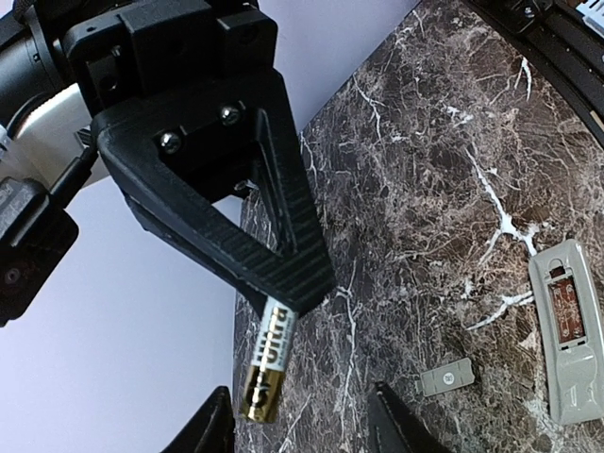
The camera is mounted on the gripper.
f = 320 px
In camera coordinates, the battery seen at (x=266, y=361) has a depth of 81 millimeters.
The camera is separated from point (x=69, y=212) by 632 millimeters.
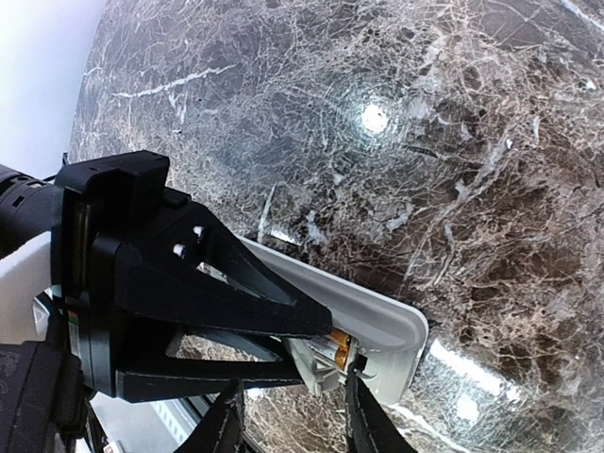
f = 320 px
In camera coordinates, the remote control seen at (x=377, y=316) has a depth of 135 millimeters.
The camera is separated from the batteries seen at (x=332, y=349) by 141 millimeters.
